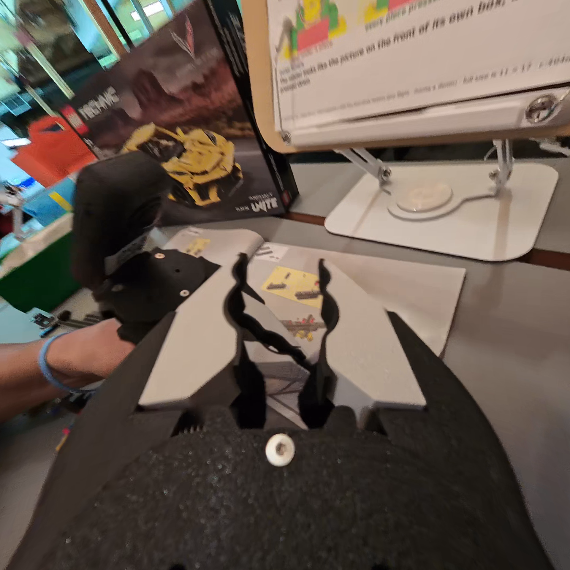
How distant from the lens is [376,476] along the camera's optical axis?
0.05 meters

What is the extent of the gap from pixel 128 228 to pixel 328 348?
0.13m

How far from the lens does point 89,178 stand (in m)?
0.11

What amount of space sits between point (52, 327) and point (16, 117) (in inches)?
267.91

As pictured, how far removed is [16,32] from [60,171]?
6.19m

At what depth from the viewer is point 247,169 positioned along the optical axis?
380 millimetres

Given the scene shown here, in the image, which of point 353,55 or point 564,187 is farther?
point 564,187

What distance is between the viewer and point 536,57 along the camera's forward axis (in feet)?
0.42

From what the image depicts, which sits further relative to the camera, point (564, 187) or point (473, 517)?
point (564, 187)

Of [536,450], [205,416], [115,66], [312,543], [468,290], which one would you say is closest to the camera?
[312,543]

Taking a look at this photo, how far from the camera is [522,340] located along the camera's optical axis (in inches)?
7.02

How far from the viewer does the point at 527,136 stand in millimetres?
143

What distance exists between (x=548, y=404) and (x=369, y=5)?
11.67 inches

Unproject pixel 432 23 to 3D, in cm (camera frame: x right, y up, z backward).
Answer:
(9.3, 16.6, -15.2)

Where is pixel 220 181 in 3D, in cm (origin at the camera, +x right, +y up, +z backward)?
(-11.3, 18.1, -41.8)

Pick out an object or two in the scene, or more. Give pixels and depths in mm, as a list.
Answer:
- blue wristband (43, 360): 203 mm
- white stand (462, 222): 265 mm
- paper sheet (401, 61): 169 mm
- dark lego box (185, 123): 359 mm
- booklet (401, 293): 236 mm

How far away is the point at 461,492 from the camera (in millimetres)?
44

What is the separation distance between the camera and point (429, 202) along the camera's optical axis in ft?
0.97
